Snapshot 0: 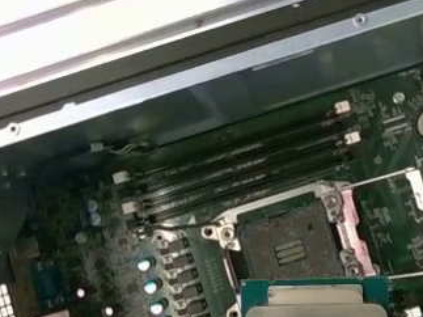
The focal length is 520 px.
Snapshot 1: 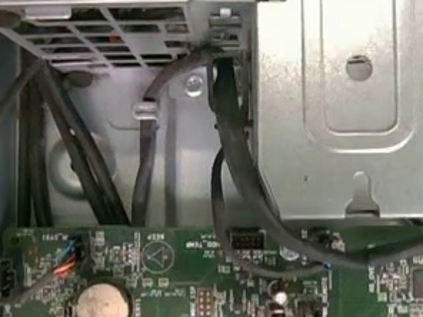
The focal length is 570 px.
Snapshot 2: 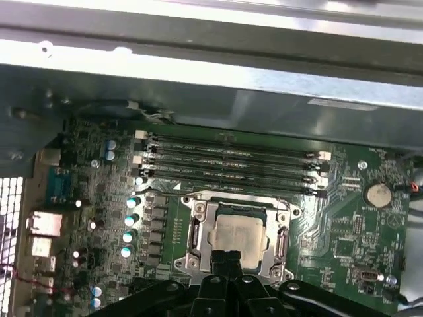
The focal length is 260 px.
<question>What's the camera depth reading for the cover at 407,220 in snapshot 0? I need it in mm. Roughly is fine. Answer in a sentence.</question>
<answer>Relative to the camera, the cover at 407,220 in snapshot 0 sits at a depth of 323 millimetres.</answer>
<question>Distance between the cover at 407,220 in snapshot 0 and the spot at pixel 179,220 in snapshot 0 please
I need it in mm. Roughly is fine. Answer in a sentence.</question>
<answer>A string stretched from the cover at 407,220 in snapshot 0 to the spot at pixel 179,220 in snapshot 0 would measure 148 millimetres.</answer>
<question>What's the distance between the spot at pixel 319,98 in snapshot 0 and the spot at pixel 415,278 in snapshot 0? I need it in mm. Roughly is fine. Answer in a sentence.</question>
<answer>A string stretched from the spot at pixel 319,98 in snapshot 0 to the spot at pixel 415,278 in snapshot 0 would measure 132 millimetres.</answer>
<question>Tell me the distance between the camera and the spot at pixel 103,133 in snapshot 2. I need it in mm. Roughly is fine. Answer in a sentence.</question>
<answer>From the lens, the spot at pixel 103,133 in snapshot 2 is about 225 millimetres away.</answer>
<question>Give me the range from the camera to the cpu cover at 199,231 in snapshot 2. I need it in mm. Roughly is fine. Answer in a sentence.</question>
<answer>The camera is separated from the cpu cover at 199,231 in snapshot 2 by 217 millimetres.</answer>
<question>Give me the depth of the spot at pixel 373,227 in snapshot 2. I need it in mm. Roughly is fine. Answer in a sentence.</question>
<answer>From the look of it, the spot at pixel 373,227 in snapshot 2 is 222 millimetres from the camera.</answer>
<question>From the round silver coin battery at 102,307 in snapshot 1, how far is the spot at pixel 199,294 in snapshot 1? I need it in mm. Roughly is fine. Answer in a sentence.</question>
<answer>The straight-line distance between the round silver coin battery at 102,307 in snapshot 1 and the spot at pixel 199,294 in snapshot 1 is 37 millimetres.</answer>
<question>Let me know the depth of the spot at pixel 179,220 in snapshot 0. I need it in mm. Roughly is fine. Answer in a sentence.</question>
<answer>Relative to the camera, the spot at pixel 179,220 in snapshot 0 sits at a depth of 347 millimetres.</answer>
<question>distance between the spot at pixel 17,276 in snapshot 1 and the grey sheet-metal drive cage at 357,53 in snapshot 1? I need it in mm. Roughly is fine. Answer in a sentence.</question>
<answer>The distance separating the spot at pixel 17,276 in snapshot 1 and the grey sheet-metal drive cage at 357,53 in snapshot 1 is roughly 152 millimetres.</answer>
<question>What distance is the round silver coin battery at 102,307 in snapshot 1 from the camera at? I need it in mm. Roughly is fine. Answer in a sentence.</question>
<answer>The round silver coin battery at 102,307 in snapshot 1 has a depth from the camera of 210 millimetres.</answer>
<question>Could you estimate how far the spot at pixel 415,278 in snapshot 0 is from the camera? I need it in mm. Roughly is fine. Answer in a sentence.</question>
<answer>The spot at pixel 415,278 in snapshot 0 has a depth from the camera of 319 millimetres.</answer>
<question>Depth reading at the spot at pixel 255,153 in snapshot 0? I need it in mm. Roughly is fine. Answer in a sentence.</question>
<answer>The spot at pixel 255,153 in snapshot 0 sits 341 millimetres from the camera.</answer>
